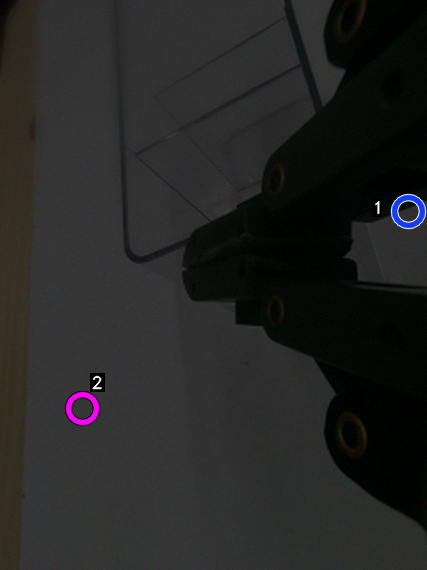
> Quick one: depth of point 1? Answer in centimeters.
17.6
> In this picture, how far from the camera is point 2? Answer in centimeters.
23.4
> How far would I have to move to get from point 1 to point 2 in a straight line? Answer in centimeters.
21.0
